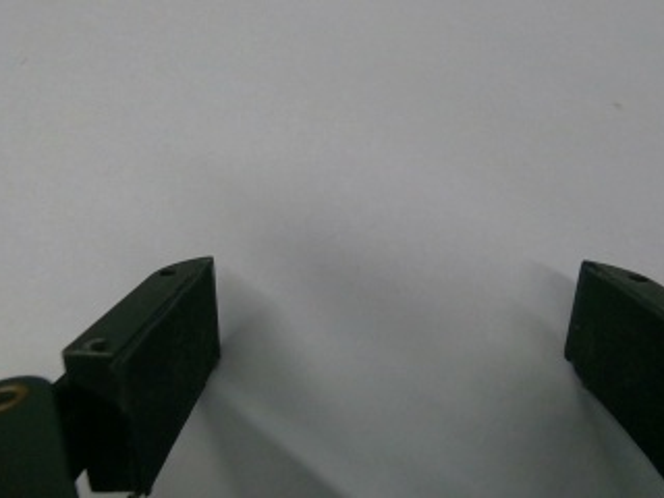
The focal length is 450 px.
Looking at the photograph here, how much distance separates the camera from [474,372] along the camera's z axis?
0.320 feet

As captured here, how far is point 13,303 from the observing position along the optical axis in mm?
108

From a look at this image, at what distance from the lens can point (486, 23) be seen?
0.16 m

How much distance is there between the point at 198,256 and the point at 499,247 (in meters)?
0.07

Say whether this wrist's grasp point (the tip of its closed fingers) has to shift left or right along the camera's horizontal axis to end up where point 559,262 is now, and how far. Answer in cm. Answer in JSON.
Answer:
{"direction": "right", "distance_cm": 4.4}

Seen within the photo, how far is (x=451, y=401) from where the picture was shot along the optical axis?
9.5 cm

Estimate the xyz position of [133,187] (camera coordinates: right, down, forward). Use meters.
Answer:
(-0.054, -0.017, 0.124)

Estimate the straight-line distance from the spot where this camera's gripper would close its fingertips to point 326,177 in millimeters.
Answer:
32

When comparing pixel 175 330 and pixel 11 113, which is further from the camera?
pixel 11 113

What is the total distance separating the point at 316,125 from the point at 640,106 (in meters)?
0.10

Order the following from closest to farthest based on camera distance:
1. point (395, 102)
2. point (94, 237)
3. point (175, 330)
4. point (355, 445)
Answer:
1. point (175, 330)
2. point (355, 445)
3. point (94, 237)
4. point (395, 102)

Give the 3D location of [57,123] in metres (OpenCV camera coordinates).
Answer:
(-0.082, -0.038, 0.137)

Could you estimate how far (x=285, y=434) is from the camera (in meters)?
0.09

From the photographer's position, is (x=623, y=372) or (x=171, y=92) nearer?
(x=623, y=372)

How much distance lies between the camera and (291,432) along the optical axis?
0.304 ft

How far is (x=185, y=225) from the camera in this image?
0.387 ft

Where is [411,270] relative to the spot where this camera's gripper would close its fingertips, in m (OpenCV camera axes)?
(0.007, -0.001, -0.002)

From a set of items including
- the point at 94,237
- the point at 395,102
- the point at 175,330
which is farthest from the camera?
the point at 395,102

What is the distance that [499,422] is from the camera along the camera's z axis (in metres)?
0.09

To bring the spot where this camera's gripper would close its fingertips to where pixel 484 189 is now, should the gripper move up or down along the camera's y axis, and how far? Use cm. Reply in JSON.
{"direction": "up", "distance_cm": 2.3}

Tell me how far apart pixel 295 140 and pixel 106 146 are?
0.06m

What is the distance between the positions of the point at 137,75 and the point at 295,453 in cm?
12.5

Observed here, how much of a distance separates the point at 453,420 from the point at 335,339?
0.03m

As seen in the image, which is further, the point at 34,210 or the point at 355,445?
the point at 34,210

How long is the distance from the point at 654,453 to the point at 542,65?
0.403 ft

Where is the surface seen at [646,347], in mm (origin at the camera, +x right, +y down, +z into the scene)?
(48, 15, 67)

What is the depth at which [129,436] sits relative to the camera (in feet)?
0.19
